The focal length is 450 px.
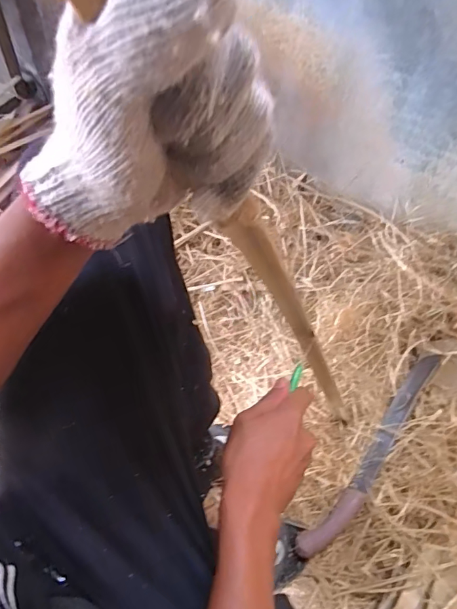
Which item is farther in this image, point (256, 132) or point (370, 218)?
point (370, 218)

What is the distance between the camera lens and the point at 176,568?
0.317 metres

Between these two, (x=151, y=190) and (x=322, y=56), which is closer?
(x=151, y=190)

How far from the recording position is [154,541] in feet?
1.066

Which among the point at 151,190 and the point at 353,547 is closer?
the point at 151,190

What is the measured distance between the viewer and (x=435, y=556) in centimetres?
58.7

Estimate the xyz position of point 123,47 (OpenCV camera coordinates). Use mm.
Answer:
(-31, -72, 149)

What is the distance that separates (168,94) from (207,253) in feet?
2.636

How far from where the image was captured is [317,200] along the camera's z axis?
1004 millimetres

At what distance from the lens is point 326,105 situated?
34.41 inches

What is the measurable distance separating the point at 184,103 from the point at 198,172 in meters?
0.038

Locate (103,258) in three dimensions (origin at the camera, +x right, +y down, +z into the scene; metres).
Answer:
(-0.088, -0.027, 0.330)

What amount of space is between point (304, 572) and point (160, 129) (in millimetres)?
692

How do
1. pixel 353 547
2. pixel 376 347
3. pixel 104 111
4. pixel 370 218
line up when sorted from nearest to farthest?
pixel 104 111 < pixel 353 547 < pixel 376 347 < pixel 370 218

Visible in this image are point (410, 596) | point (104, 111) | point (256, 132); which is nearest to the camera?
point (104, 111)

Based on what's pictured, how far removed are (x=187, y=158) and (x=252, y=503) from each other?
0.243 metres

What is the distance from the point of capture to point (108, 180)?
7.68 inches

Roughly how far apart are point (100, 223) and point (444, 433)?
634 millimetres

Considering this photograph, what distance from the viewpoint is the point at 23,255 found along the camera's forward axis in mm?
242

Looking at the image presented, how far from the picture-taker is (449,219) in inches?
35.47

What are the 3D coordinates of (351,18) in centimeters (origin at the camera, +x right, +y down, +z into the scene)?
(18.0, -40.0, 75.0)

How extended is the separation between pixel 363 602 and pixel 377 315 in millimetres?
470

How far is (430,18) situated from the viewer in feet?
2.297
